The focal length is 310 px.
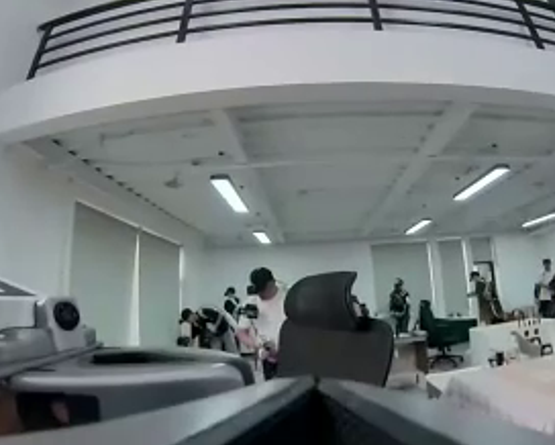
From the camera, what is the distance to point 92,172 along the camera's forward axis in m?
3.492

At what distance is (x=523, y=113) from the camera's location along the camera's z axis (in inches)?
88.50

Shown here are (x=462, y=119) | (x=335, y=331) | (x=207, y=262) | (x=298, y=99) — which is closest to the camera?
(x=335, y=331)

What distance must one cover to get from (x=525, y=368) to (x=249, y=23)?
9.271 ft

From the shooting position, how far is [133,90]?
6.419ft

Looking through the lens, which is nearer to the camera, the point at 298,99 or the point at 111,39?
the point at 298,99

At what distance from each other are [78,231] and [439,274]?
214.24 inches

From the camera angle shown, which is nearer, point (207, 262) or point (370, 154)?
point (370, 154)

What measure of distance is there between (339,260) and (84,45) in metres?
4.607

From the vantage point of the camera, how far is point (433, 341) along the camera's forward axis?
4.338 m

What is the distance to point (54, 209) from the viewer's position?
301.8 cm

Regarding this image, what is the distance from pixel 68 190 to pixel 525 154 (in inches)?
212.41

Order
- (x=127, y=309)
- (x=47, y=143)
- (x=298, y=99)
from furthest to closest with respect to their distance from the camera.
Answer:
(x=127, y=309) > (x=47, y=143) > (x=298, y=99)

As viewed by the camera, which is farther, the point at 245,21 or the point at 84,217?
the point at 84,217

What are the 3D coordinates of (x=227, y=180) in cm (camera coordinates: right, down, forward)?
(-52.9, -43.8, 325.2)

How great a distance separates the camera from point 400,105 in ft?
7.726

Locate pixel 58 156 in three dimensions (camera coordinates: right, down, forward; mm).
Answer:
(-2266, -680, 2894)

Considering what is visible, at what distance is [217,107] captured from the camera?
204.1 centimetres

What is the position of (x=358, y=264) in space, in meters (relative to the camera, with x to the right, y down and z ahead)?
(1.385, 0.729, 5.175)

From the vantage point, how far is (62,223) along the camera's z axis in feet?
10.329

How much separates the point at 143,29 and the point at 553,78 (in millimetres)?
3317

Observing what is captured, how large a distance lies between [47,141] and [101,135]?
0.571 meters

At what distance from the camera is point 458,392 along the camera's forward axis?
1036mm
